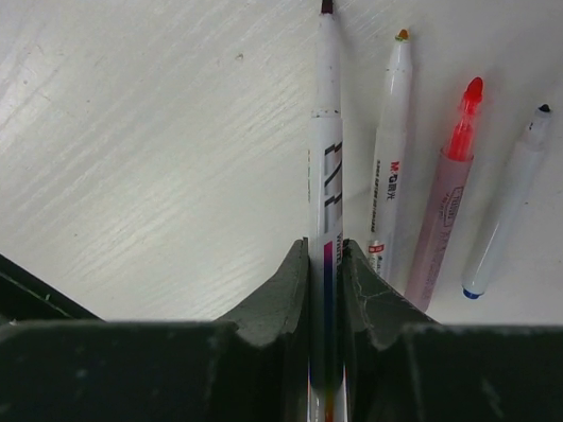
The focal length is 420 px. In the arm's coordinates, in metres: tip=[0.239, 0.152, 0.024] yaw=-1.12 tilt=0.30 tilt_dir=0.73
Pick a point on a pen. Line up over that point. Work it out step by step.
Pen: pixel (487, 253)
Going straight down, the gripper lands at: (327, 246)
Gap right in the image: about 0.061 m
Gap up in the image: about -0.007 m
Image right, in the arm's axes = (cos(yaw), sin(yaw)) = (cos(-1.12), sin(-1.12)) = (0.436, -0.900)
Image up, in the arm's axes = (-sin(yaw), cos(yaw)) = (0.900, 0.436)
Move = gap right * image right + gap up * image up = 0.061 * (0.436, -0.900) + (-0.007) * (0.900, 0.436) = (0.020, -0.058) m
New position = tip + move = (0.239, 0.152) + (0.020, -0.058) = (0.259, 0.094) m
Length of the move = sqrt(0.020^2 + (-0.058)^2) = 0.061 m
Already lined up (within 0.02 m)? 0.061 >= 0.02, so no
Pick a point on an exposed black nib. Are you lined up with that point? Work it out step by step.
Exposed black nib: pixel (326, 6)
Going straight down, the gripper lands at: (327, 246)
Gap right in the image: about -0.001 m
Gap up in the image: about 0.078 m
Image right, in the arm's axes = (cos(yaw), sin(yaw)) = (cos(-1.12), sin(-1.12)) = (0.436, -0.900)
Image up, in the arm's axes = (-sin(yaw), cos(yaw)) = (0.900, 0.436)
Move = gap right * image right + gap up * image up = -0.001 * (0.436, -0.900) + 0.078 * (0.900, 0.436) = (0.070, 0.035) m
New position = tip + move = (0.239, 0.152) + (0.070, 0.035) = (0.309, 0.187) m
Length of the move = sqrt(0.070^2 + 0.035^2) = 0.078 m
Lined up (within 0.02 m)? 0.078 >= 0.02, so no
